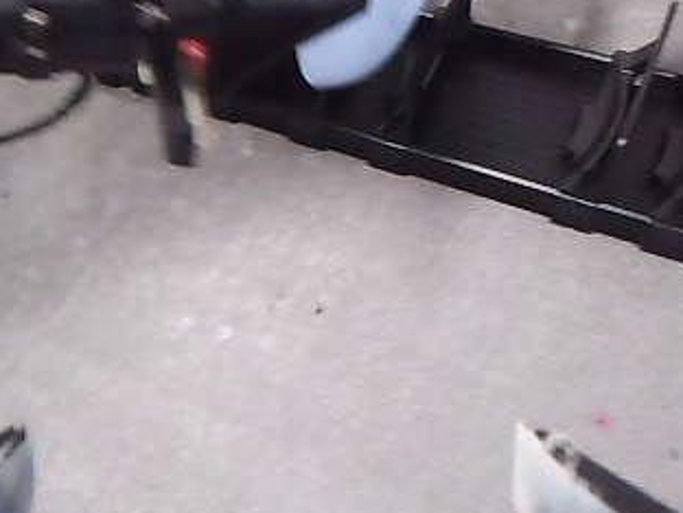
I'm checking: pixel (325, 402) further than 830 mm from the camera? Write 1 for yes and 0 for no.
0
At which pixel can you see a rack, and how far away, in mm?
(561, 112), 596 mm
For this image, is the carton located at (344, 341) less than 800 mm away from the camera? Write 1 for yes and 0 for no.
not in this picture
